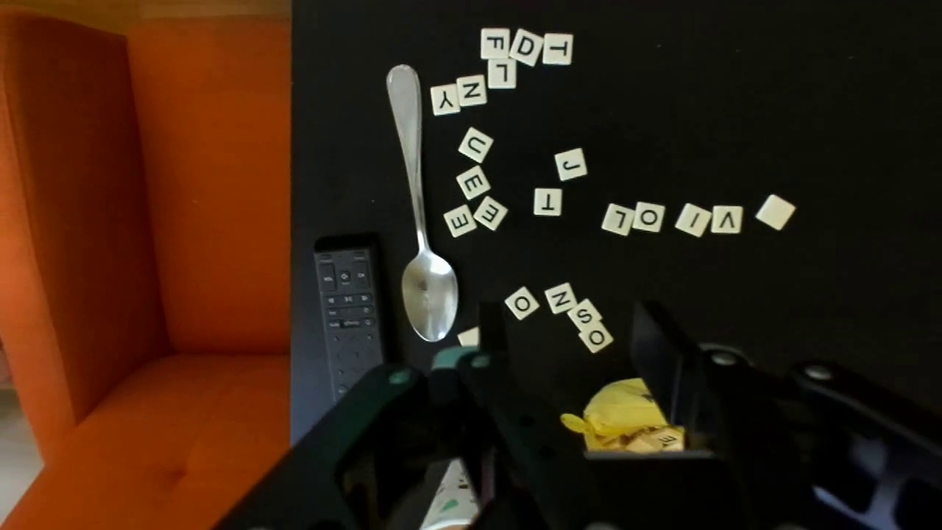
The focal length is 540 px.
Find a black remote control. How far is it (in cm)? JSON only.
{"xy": [349, 317], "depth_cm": 40.0}
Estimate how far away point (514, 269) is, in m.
0.398
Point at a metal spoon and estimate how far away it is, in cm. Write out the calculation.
Pixel: (429, 294)
Opposite edges: (407, 65), (435, 342)
Size in the image = √((435 − 407)² + (342 − 65)²) = 278 px
True size ≈ 19.7 cm
Distance from the camera = focal length × true size / size in the image = 540 × 19.7 / 278 = 38.3 cm
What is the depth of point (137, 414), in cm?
75.4
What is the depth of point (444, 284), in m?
0.397
